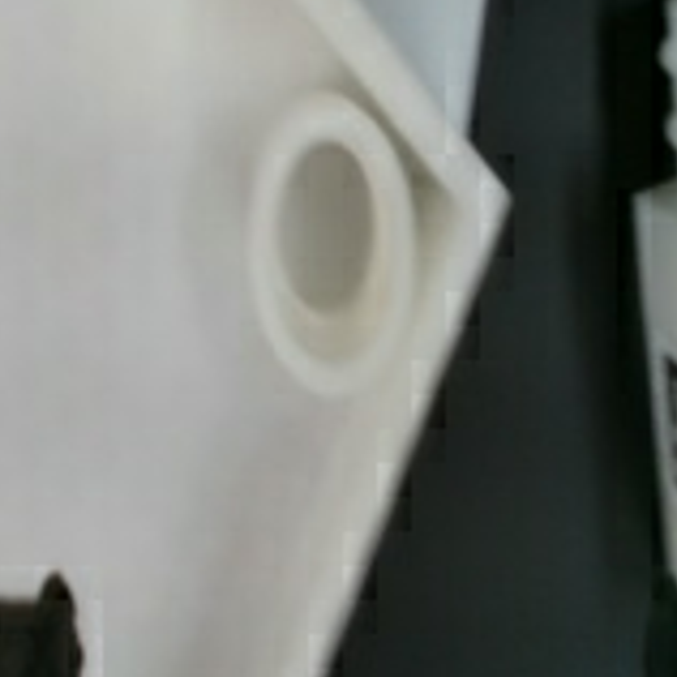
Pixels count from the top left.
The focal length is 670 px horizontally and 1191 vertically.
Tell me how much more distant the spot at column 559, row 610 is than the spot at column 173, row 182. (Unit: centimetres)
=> 2.5
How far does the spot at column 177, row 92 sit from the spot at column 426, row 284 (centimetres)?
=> 6.3
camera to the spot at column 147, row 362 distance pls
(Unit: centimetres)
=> 16.3
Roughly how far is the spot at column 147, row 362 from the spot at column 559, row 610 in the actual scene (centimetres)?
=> 11.2
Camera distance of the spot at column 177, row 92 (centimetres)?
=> 15.5
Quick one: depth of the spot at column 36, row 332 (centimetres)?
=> 16.0
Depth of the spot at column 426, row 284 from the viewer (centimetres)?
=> 15.9
